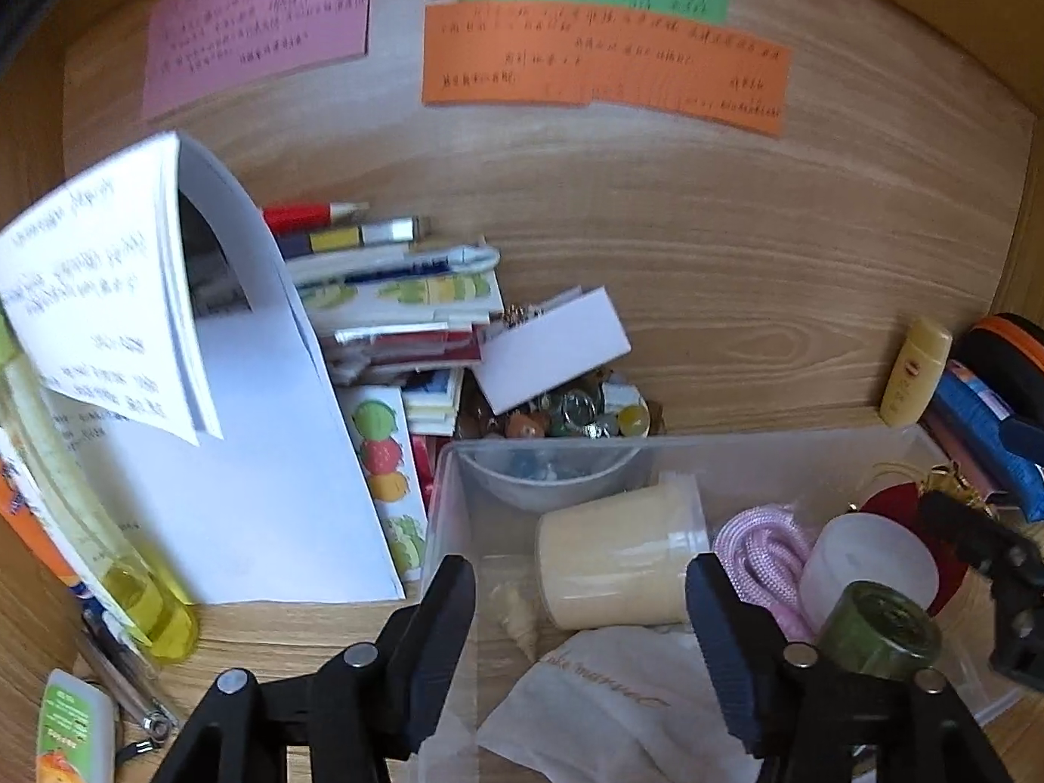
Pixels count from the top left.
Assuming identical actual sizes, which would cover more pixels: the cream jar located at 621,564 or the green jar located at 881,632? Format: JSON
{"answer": "the green jar"}

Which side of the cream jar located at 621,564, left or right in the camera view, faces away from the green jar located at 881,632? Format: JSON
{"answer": "left"}

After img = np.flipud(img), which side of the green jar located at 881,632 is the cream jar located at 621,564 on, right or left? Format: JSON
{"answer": "left"}

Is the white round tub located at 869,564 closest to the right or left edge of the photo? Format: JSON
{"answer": "right"}

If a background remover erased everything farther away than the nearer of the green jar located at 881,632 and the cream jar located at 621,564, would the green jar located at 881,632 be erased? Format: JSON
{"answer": "no"}

